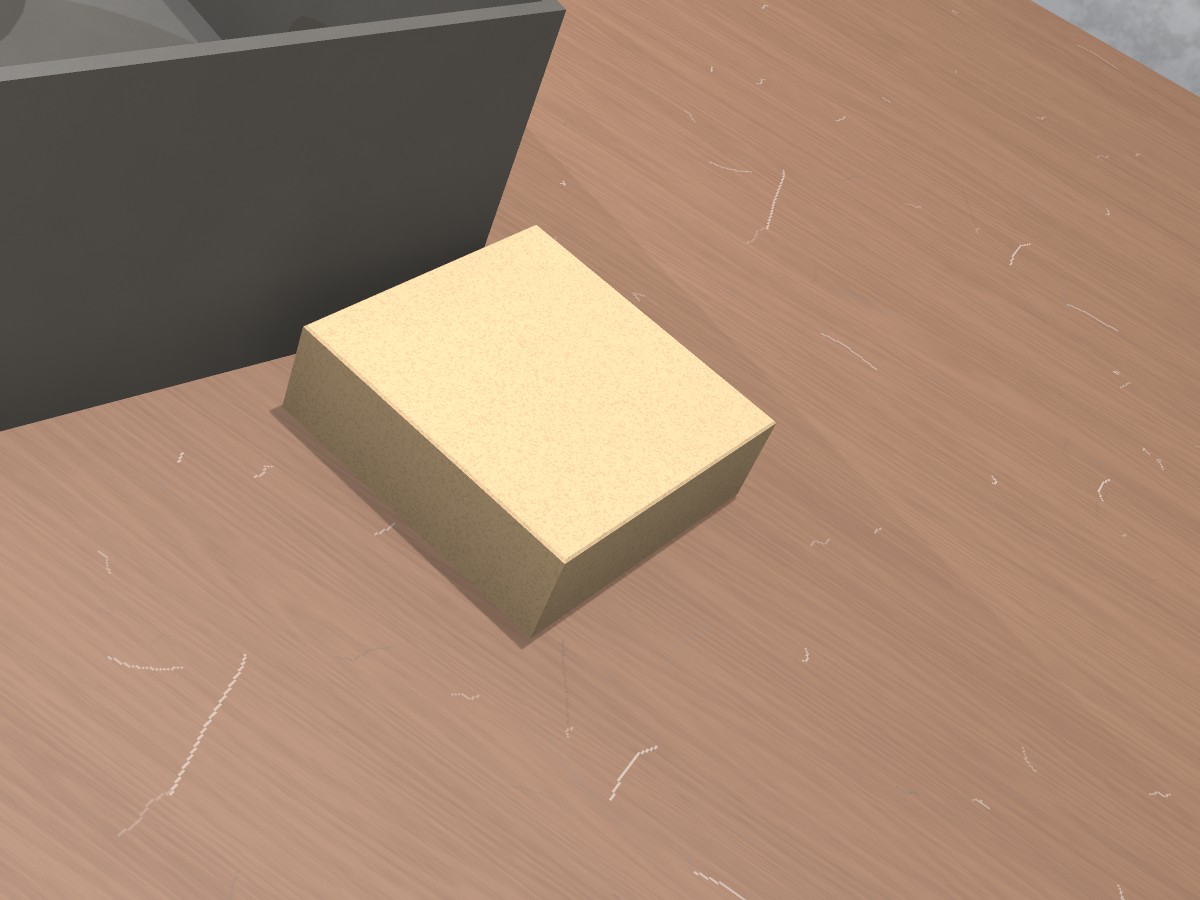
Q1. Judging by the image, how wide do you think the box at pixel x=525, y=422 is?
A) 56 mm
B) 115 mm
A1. B

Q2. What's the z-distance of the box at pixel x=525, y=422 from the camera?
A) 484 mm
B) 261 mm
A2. A

